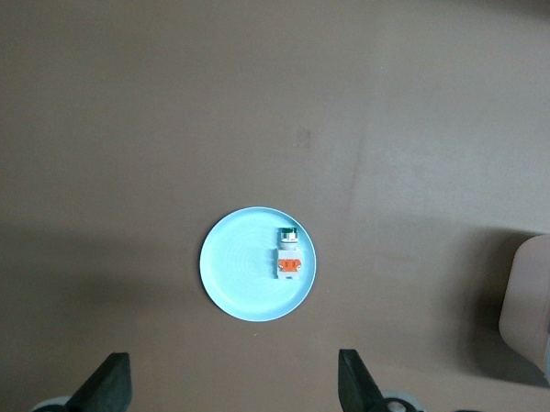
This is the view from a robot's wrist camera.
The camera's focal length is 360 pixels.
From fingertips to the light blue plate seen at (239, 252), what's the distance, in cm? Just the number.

41.3

